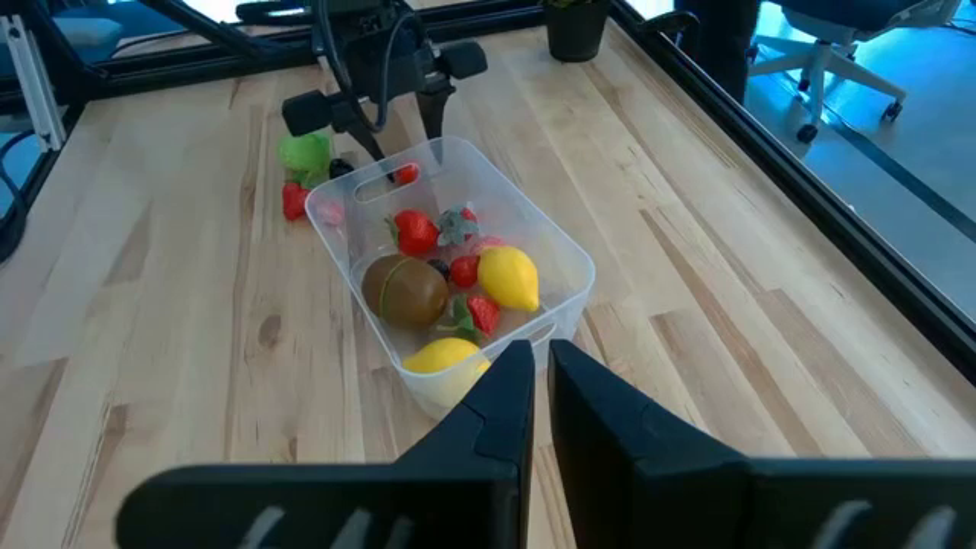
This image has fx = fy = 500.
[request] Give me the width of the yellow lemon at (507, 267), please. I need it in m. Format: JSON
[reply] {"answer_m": 0.041}
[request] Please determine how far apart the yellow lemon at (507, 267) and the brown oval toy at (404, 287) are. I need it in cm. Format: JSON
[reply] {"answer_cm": 7.7}
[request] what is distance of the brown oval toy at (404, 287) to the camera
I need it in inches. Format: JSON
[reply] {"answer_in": 14.0}
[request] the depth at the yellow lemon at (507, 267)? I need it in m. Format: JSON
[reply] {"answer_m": 0.331}
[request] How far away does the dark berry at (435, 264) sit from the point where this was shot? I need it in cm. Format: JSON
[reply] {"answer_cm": 38.8}
